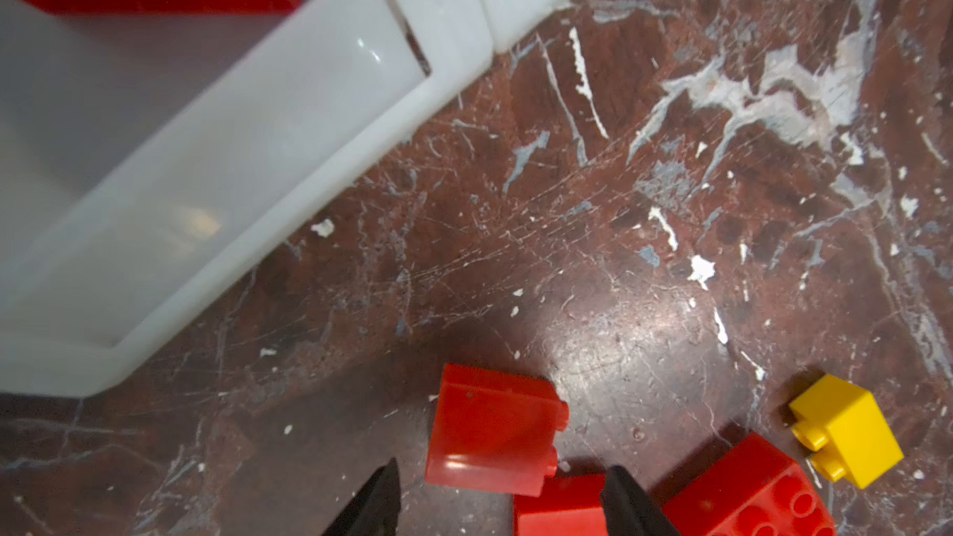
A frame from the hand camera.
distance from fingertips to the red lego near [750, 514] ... 3.7 in
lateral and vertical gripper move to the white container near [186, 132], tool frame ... left 2.2 in and up 3.2 in
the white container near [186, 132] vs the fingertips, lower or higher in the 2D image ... higher
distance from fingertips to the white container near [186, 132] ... 3.9 in
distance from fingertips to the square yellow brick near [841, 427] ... 4.9 in
